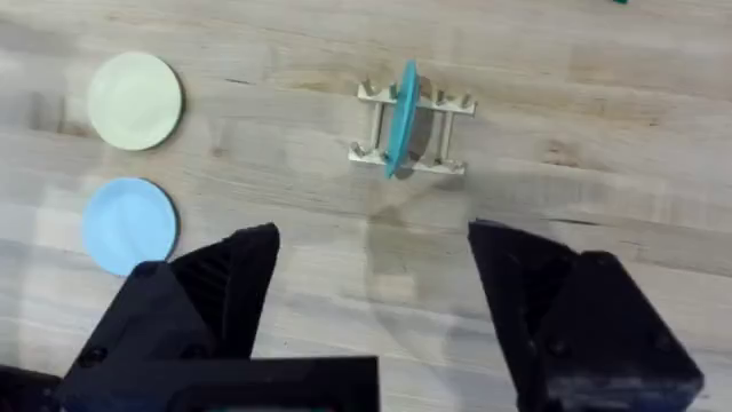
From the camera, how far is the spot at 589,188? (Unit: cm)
About 44.8cm from the camera.

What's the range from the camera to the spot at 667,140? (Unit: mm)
That's 441mm.

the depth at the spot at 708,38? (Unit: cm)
Around 43.9cm.

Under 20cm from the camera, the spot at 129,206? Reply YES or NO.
NO.

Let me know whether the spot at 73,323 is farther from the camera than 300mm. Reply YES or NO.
YES.

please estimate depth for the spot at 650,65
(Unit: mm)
Roughly 444mm from the viewpoint.

